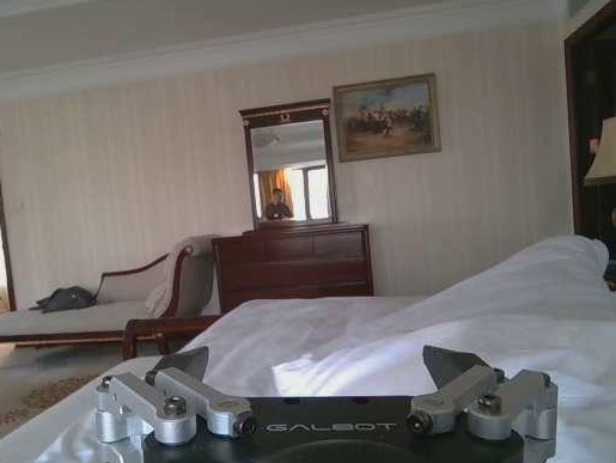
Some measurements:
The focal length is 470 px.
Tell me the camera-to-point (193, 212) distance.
4.00 m
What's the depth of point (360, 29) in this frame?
3.77 m
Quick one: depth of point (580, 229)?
3.50 m
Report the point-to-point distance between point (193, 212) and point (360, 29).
2.01 m
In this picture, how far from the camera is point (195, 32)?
3.66 m
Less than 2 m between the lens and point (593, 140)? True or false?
False
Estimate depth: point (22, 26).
3.23 m
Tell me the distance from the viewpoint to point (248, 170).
3.88 m
